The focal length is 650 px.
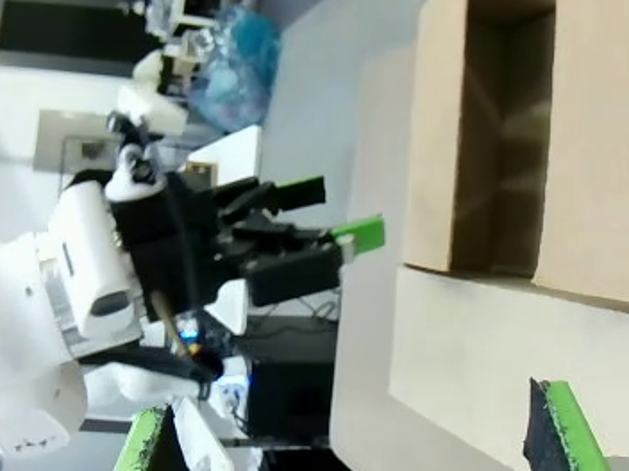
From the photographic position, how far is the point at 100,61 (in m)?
5.175

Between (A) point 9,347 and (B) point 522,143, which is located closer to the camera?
(A) point 9,347

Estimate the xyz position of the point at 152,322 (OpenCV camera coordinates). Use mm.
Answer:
(-102, 54, 401)

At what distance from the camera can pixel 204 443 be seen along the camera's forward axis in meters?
2.096

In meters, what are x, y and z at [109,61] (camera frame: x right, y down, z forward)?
(-1.724, -1.475, 5.202)

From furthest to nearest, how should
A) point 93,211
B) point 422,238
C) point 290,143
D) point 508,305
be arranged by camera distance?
1. point 290,143
2. point 422,238
3. point 508,305
4. point 93,211

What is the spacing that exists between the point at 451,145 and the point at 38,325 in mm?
344

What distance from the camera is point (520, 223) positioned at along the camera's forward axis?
59.1 cm

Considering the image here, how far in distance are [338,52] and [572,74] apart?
3.091 m

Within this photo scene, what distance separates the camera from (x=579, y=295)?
378mm

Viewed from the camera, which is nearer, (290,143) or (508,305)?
(508,305)

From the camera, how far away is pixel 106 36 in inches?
203.79

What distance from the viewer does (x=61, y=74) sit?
507.2cm

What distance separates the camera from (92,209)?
0.347 m

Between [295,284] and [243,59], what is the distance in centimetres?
419.3

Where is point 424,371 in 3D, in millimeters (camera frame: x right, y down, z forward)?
(94, 116, 543)

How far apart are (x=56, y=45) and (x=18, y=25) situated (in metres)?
0.381

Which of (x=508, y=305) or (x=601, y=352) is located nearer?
(x=601, y=352)

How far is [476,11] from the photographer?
59.1 centimetres

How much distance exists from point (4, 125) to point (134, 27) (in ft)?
4.510

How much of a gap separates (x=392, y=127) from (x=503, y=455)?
52.8cm

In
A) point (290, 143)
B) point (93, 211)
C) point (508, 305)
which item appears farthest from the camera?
point (290, 143)

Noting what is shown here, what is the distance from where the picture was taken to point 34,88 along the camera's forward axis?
500.8 cm
